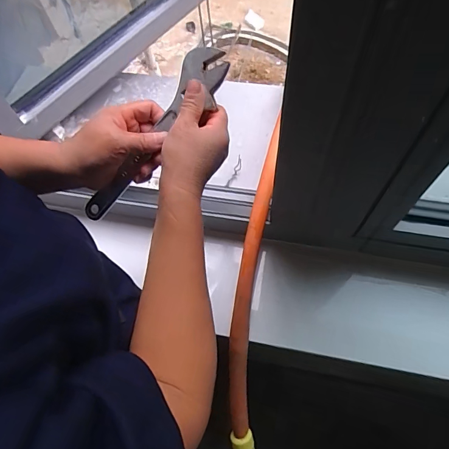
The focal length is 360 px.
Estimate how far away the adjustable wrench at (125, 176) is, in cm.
40.3
